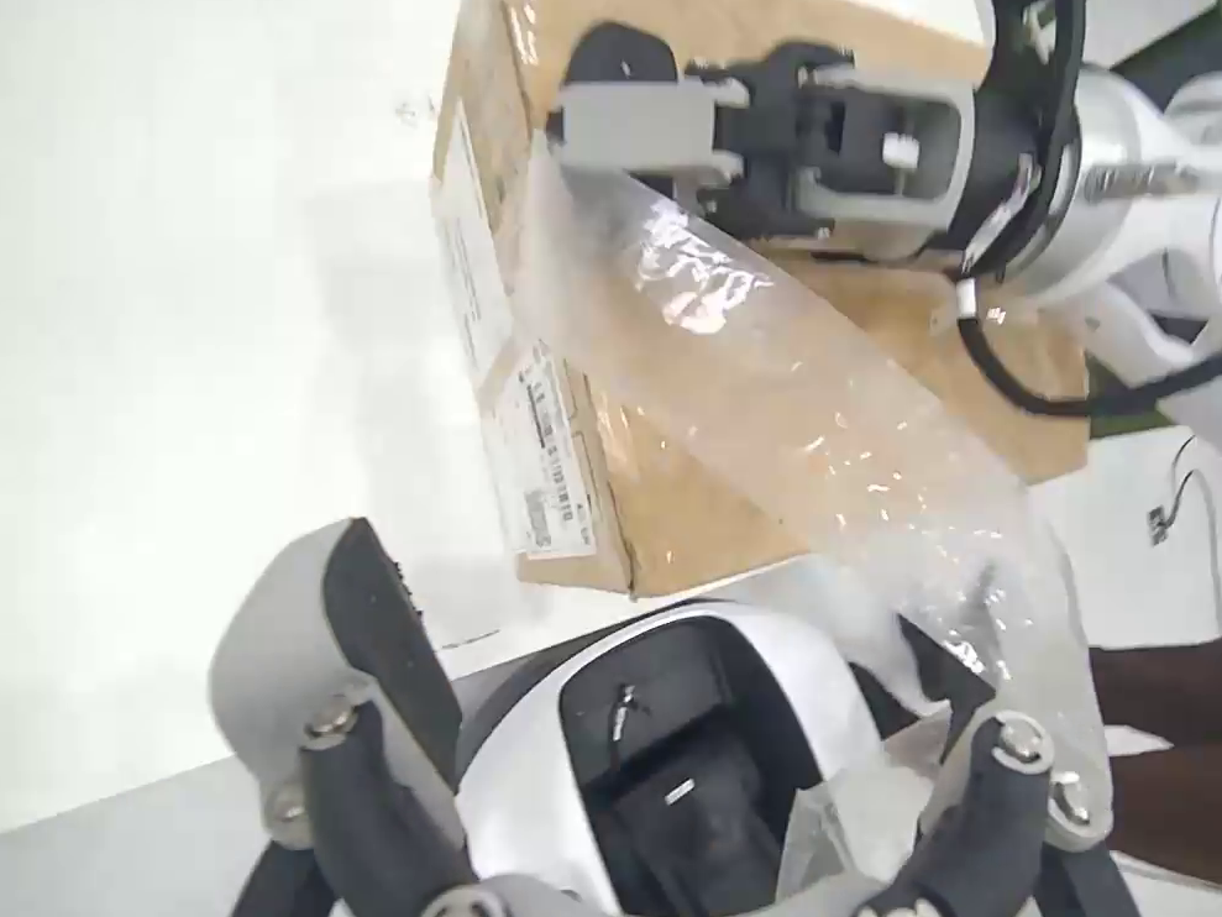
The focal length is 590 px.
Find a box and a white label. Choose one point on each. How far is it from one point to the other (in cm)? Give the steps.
Box: pixel (602, 504), depth: about 20.7 cm
White label: pixel (546, 513), depth: about 26.6 cm
Difference in the image plane: about 3.3 cm
Depth difference = 26.6 - 20.7 = 5.9 cm
Distance = sqrt(difference in the image plane^2 + depth difference^2) = sqrt(3.3^2 + 5.9^2) = 6.8 cm
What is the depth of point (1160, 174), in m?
0.179
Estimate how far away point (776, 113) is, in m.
0.156
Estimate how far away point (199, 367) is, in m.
0.276
